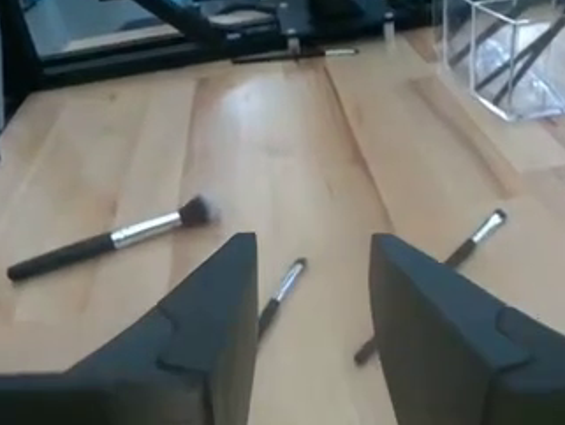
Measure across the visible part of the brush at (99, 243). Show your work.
Physical span ≈ 13.6 cm
Opposite edges: (7, 274), (212, 206)
Apparent span = sqrt((212 - 7)^2 + (274 - 206)^2) = 216 px
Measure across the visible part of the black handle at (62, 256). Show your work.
Physical span ≈ 6.7 cm
Opposite edges: (7, 275), (111, 241)
Apparent span = sqrt((111 - 7)^2 + (275 - 241)^2) = 109 px
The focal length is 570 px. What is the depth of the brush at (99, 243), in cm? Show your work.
Depth = focal length * physical span / apparent span = 570 * 13.6 / 216 = 35.9 cm
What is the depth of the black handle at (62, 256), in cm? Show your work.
Depth = focal length * physical span / apparent span = 570 * 6.7 / 109 = 35.0 cm
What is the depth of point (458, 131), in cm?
43.4
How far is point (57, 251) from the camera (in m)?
0.367
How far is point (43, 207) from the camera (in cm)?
43.3
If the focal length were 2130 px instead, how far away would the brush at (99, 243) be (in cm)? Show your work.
Depth = focal length * physical span / apparent span = 2130 * 13.6 / 216 = 134.1 cm
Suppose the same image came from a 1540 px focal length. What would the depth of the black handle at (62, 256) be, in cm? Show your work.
Depth = focal length * physical span / apparent span = 1540 * 6.7 / 109 = 94.7 cm
